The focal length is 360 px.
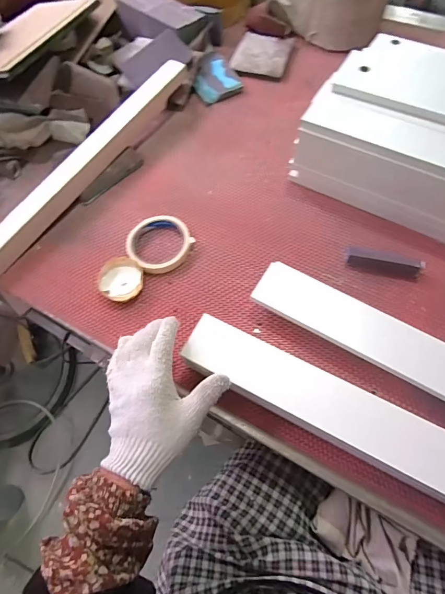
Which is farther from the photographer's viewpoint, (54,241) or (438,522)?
(54,241)

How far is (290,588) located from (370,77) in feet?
2.111

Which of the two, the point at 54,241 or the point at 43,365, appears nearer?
the point at 54,241

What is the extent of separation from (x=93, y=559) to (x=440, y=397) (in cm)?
39.1

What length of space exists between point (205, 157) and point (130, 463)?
0.483 m

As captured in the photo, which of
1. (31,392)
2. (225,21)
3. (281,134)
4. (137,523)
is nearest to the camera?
(137,523)

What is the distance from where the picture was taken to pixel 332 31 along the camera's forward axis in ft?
2.211

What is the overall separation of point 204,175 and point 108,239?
18.7 centimetres

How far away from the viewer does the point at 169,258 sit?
0.538 meters

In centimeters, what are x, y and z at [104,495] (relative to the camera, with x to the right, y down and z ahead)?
(-10.7, 17.8, 32.2)

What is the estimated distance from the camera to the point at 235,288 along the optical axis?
50.7cm

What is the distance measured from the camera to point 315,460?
0.405 meters

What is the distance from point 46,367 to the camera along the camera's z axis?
1.140m

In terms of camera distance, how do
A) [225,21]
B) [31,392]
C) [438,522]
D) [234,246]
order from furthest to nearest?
[31,392], [225,21], [234,246], [438,522]

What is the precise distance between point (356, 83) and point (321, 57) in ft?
0.841

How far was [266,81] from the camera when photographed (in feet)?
2.226

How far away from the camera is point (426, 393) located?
0.420 metres

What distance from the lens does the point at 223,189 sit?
581 millimetres

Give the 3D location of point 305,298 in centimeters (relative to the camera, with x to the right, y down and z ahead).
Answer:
(10.8, 0.2, 46.2)

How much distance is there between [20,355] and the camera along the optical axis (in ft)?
3.774

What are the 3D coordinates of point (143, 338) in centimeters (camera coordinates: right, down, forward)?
(-8.8, 4.6, 39.9)

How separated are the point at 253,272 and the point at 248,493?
29.2cm

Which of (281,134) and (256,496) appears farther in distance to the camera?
(281,134)
